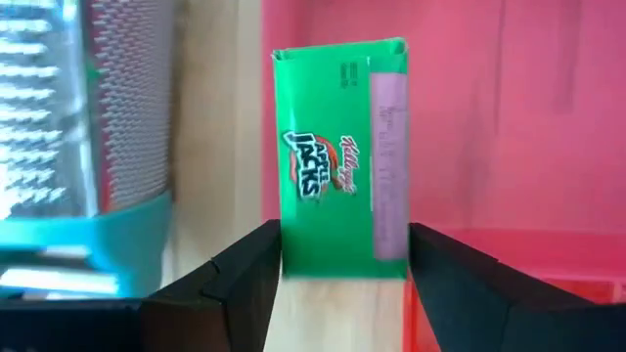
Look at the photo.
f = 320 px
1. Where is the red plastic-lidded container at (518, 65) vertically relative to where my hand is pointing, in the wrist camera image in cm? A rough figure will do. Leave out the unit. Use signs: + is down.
-6
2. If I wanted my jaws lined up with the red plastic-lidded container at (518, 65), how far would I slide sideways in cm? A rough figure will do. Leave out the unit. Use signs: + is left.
-12
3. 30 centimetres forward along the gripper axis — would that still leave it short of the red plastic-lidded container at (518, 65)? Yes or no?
no
